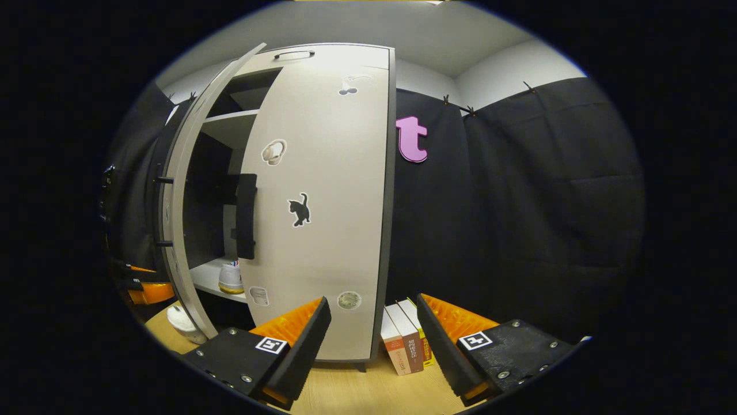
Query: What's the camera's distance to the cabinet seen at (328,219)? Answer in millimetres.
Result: 278
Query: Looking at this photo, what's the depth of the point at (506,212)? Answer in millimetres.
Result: 652
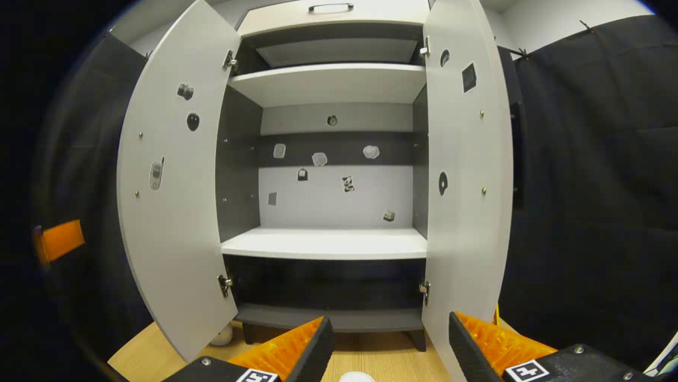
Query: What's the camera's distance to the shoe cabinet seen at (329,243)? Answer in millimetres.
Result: 499
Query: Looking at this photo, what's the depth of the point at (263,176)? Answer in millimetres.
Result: 715
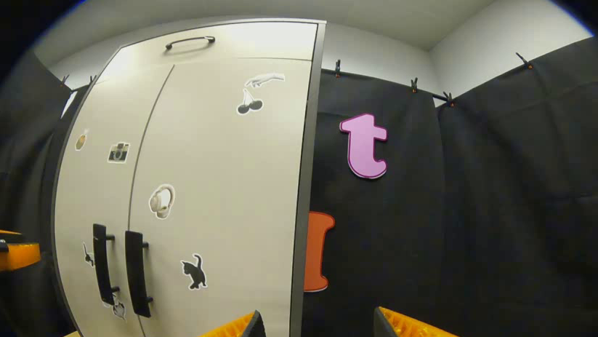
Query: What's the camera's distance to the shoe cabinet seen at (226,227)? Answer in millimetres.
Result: 277
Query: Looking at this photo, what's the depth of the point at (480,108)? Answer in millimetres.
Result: 671
